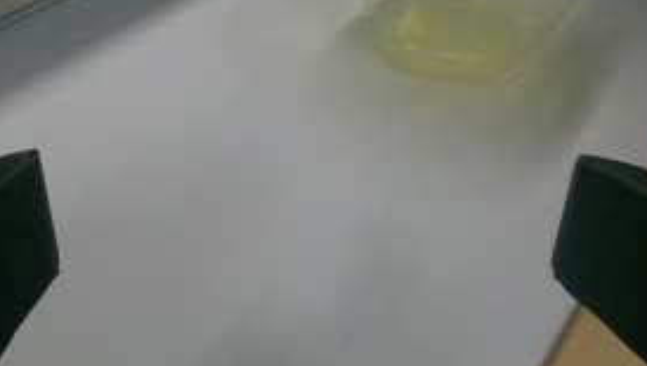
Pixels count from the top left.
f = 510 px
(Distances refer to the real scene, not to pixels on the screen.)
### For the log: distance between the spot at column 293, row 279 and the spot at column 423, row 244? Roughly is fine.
5 centimeters

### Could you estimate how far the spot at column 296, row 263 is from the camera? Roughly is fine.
16 centimeters

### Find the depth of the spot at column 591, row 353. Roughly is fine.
16 centimeters

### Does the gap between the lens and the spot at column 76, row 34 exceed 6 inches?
yes

